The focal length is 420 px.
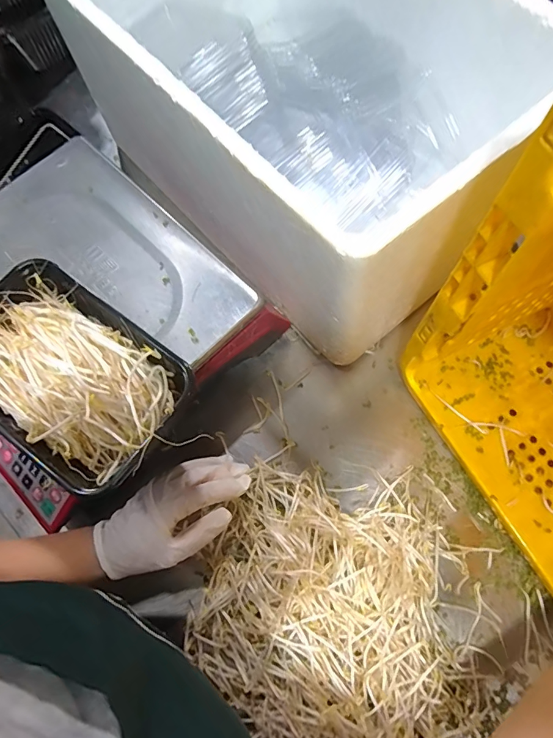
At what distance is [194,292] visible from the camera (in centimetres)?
42.2

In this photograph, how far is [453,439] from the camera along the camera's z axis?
430 mm

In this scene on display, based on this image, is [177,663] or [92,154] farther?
[92,154]

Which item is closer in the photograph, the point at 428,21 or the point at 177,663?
the point at 177,663

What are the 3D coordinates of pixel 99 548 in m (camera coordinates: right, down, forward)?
(-0.152, 0.161, 0.358)

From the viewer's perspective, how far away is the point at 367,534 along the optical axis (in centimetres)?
39.4

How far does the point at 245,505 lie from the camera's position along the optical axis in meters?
0.436

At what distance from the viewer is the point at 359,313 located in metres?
0.381

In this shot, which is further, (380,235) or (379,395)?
(379,395)

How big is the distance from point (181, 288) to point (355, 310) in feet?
0.559

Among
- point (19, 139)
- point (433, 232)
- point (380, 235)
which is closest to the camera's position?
point (380, 235)

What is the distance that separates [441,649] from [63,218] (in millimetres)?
573

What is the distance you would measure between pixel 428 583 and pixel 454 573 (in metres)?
0.040

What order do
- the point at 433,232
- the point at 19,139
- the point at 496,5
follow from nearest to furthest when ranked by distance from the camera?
the point at 433,232 → the point at 496,5 → the point at 19,139

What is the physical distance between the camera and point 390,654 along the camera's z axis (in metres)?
0.344

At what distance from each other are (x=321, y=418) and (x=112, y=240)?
0.932ft

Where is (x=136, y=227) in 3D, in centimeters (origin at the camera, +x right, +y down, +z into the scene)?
(-13.8, -13.5, 45.5)

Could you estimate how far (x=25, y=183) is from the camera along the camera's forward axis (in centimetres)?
49.2

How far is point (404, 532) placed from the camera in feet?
1.288

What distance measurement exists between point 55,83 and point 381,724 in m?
0.921

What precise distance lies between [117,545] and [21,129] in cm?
52.9

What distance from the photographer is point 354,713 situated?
0.326 metres

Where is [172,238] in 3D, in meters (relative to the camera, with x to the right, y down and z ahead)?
(-0.101, -0.123, 0.447)
